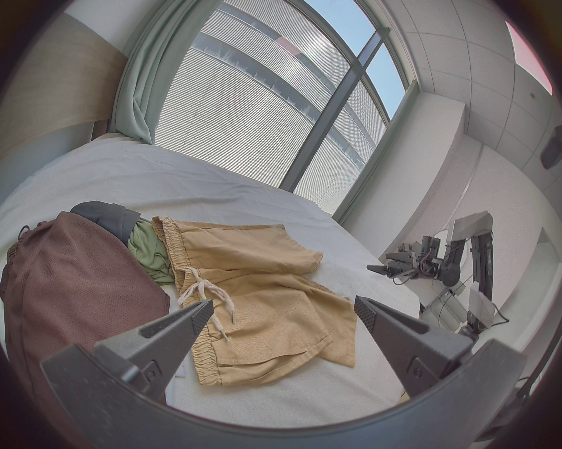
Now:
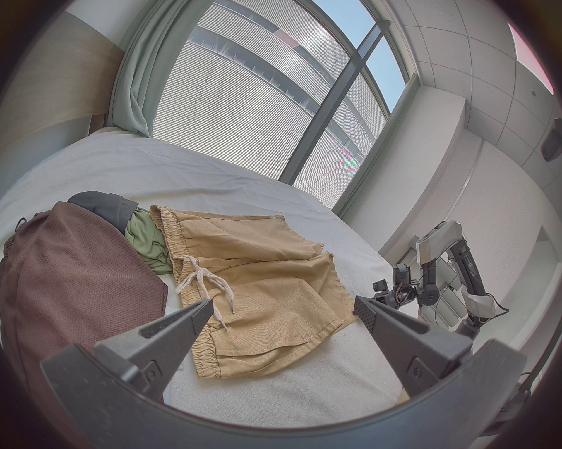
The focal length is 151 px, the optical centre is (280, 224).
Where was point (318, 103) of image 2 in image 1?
[319, 110]
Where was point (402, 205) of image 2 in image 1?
[402, 211]
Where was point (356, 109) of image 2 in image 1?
[357, 116]
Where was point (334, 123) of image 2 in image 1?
[335, 130]
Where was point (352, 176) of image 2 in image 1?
[353, 182]
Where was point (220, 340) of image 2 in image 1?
[221, 349]
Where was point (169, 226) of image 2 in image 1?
[171, 238]
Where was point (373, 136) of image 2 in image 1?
[373, 142]
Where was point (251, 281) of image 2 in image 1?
[251, 291]
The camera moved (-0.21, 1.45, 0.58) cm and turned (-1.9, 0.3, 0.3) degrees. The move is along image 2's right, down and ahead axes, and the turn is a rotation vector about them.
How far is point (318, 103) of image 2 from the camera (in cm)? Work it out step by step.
Match in image 1: (319, 110)
Lens distortion: too large to triangulate
Depth ≈ 124.5 cm
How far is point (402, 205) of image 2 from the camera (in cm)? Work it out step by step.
Match in image 1: (402, 211)
Lens distortion: too large to triangulate
Depth ≈ 163.0 cm
